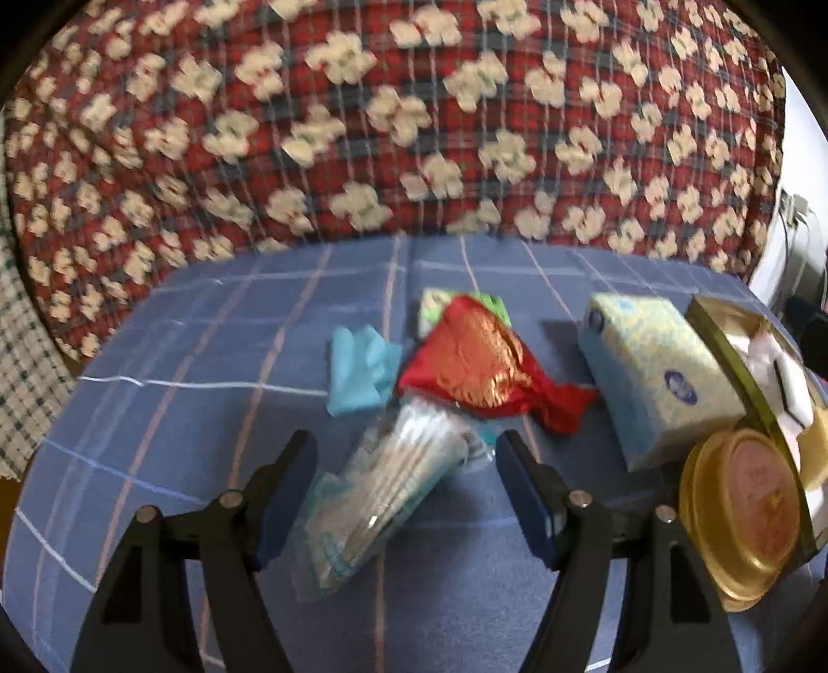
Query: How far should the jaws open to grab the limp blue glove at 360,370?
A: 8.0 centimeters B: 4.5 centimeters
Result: B
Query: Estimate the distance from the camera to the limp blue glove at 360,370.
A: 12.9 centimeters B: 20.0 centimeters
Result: B
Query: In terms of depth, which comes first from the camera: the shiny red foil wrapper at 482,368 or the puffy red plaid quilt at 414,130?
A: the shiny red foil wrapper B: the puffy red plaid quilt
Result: A
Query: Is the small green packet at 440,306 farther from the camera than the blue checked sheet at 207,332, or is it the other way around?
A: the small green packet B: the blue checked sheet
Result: B
